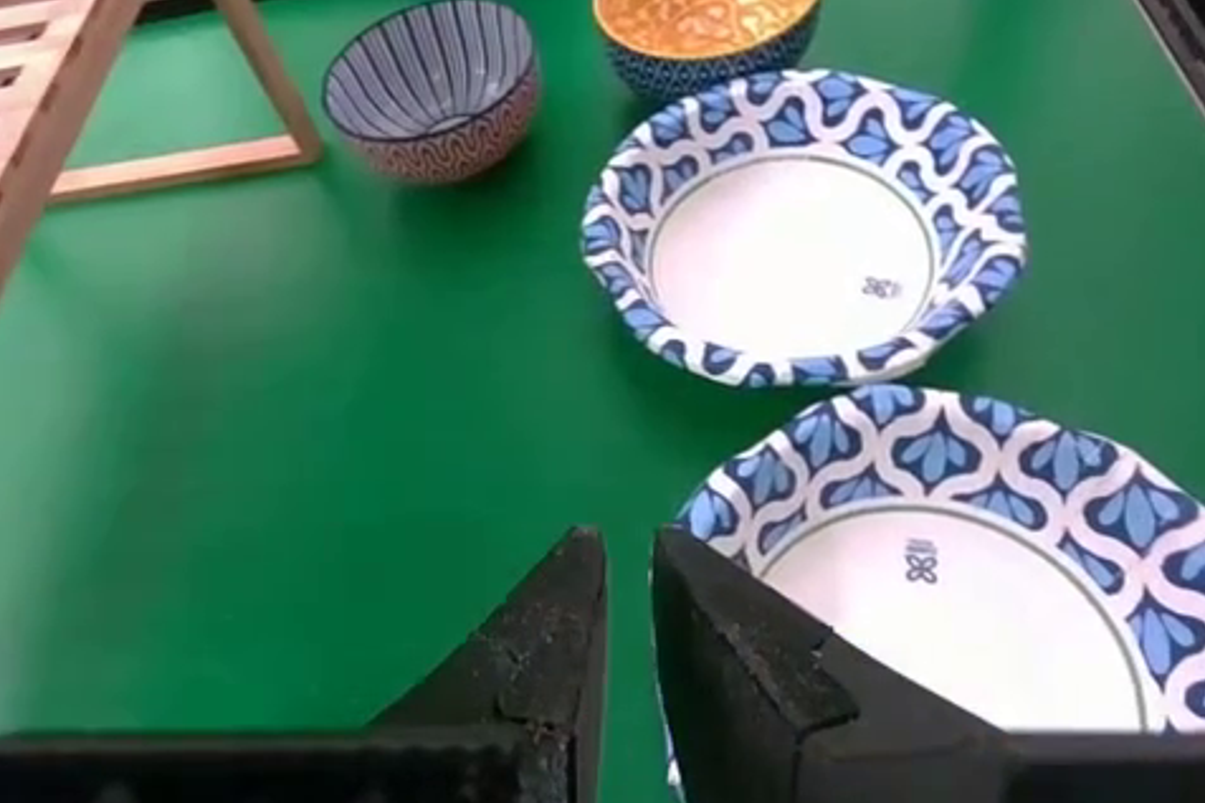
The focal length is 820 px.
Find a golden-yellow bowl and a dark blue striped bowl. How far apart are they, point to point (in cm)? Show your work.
Golden-yellow bowl: pixel (684, 6), depth: about 47.9 cm
Dark blue striped bowl: pixel (431, 92), depth: about 48.3 cm
Gap across the image: about 15.7 cm
Depth gap = 48.3 - 47.9 = 0.4 cm
Straight-line distance = sqrt(gap across the image^2 + depth gap^2) = sqrt(15.7^2 + 0.4^2) = 15.7 cm
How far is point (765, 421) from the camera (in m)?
0.359
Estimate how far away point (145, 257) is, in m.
0.491
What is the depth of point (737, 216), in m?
0.407
